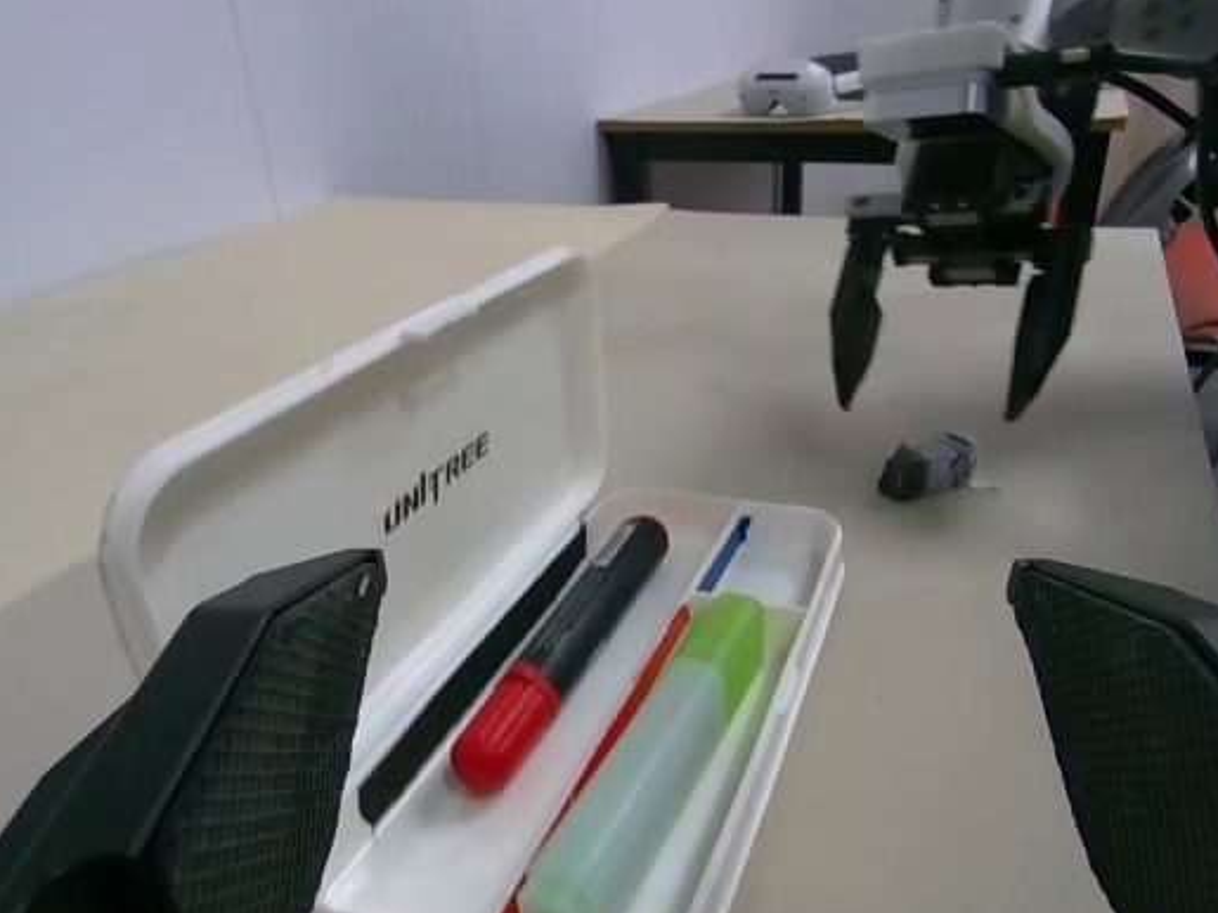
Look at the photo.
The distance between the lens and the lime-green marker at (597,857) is 18.5 centimeters.
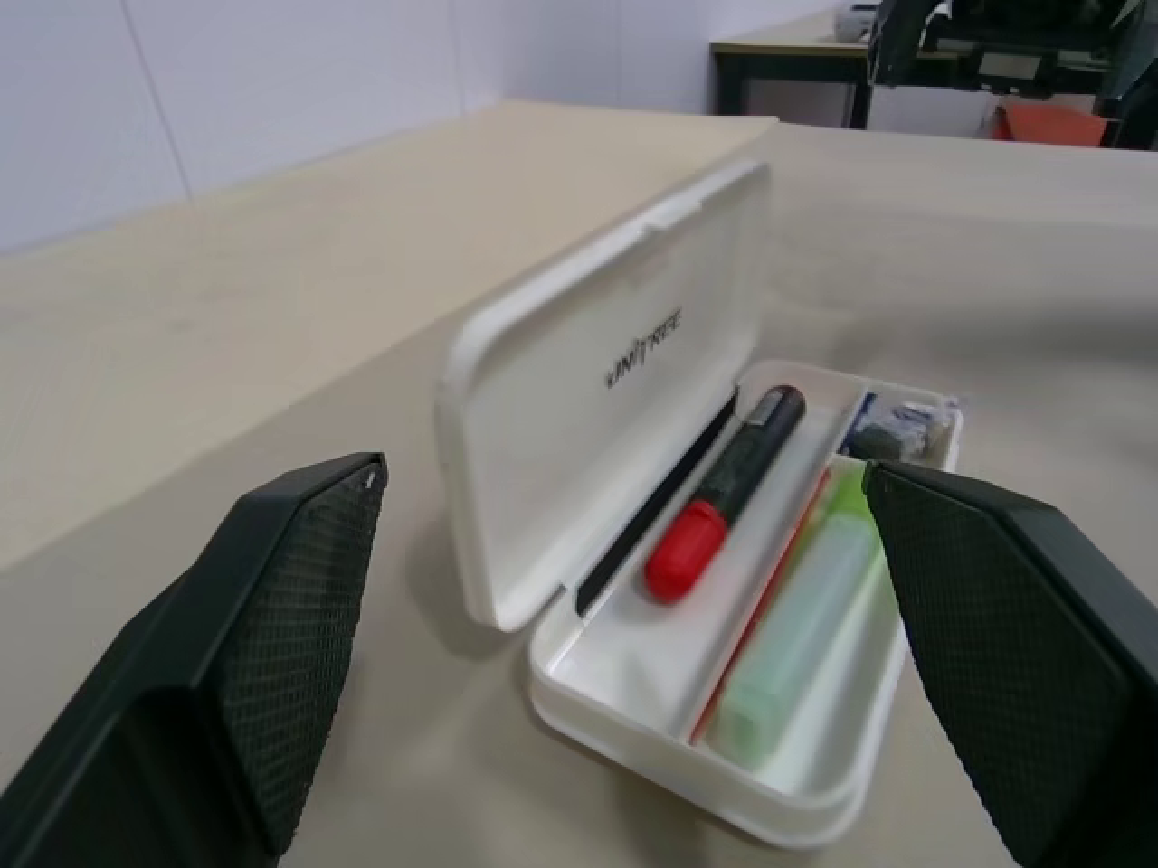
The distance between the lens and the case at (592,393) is 20.6 centimeters.
